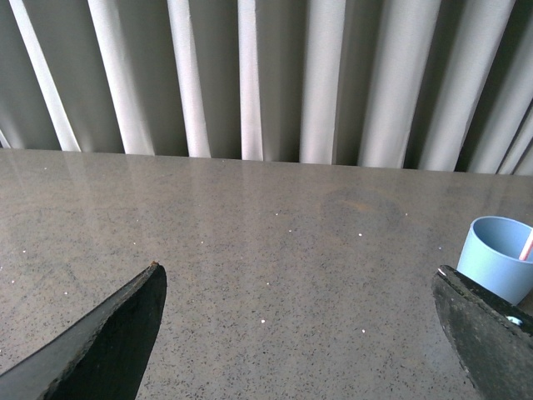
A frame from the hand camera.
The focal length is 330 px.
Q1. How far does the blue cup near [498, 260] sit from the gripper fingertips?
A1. 32.1 cm

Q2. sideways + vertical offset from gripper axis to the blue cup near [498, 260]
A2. right: 22.4 cm, then down: 14.3 cm

